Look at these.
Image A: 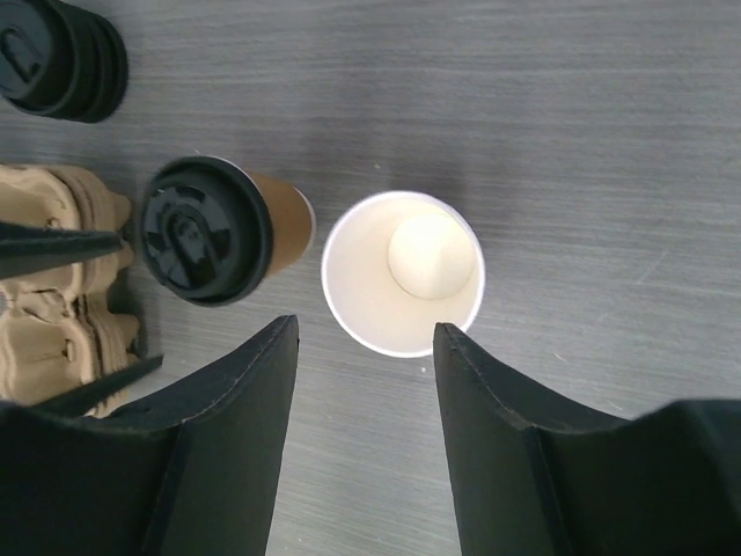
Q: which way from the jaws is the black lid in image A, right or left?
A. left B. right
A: A.
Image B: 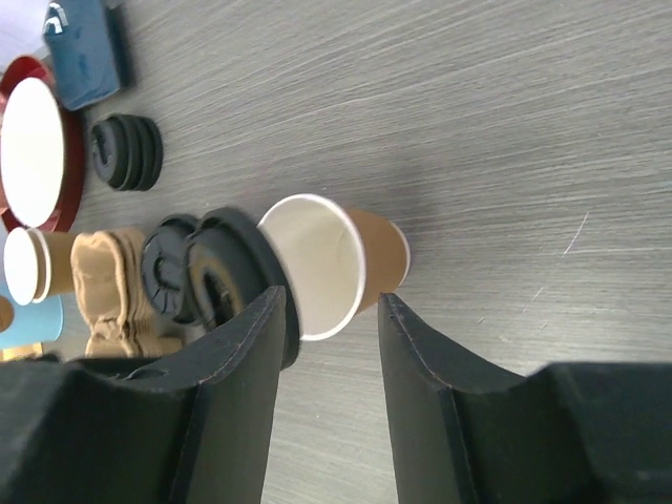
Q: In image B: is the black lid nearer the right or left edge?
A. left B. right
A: A.
